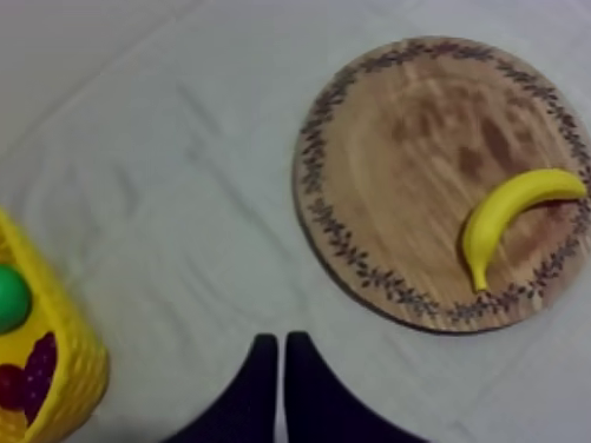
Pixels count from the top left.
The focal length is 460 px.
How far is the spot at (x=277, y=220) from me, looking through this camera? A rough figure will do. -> That's 0.44 m.
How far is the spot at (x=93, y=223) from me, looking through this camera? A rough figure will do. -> That's 0.48 m.
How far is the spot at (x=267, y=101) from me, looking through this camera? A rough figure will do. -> That's 0.49 m.
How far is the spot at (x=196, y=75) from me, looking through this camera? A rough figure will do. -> That's 0.51 m.
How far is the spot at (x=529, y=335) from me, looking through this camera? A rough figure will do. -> That's 0.37 m.
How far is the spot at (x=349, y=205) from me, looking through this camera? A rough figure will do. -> That's 0.43 m.
